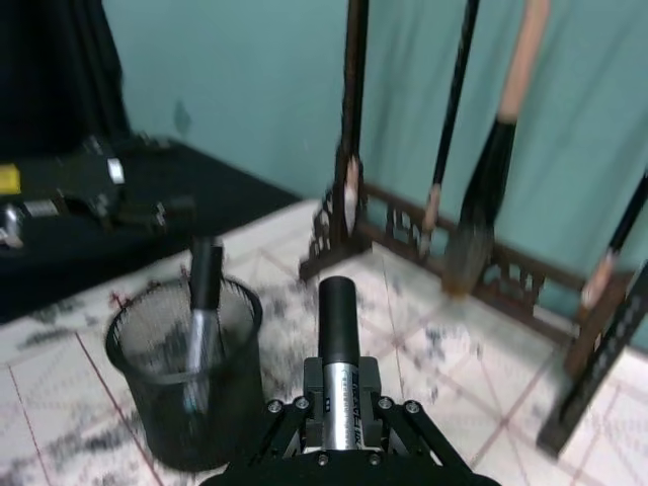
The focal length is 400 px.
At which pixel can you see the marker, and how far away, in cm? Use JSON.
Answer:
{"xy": [336, 339], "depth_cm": 16.1}

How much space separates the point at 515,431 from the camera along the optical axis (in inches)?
9.93

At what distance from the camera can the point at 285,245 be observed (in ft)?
1.311

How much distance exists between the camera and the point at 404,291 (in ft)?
1.159

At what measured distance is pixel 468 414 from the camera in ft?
0.857

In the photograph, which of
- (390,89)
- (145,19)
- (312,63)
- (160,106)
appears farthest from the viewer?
(160,106)

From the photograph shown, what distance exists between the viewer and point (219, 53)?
0.579m

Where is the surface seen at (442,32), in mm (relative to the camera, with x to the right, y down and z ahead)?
(113, -203, 377)

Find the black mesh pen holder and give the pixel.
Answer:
[153, 396]

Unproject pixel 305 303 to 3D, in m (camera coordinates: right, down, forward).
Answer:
(-0.017, 0.050, 0.339)

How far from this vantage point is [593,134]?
32.9 centimetres

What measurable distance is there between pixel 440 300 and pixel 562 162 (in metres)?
0.167

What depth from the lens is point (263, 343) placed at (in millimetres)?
307

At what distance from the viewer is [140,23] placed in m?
0.659

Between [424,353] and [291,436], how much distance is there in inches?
7.60

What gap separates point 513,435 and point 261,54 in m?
0.513

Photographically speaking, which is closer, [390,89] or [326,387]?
[326,387]

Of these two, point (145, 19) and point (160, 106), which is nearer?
point (145, 19)

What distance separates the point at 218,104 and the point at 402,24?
0.344 m
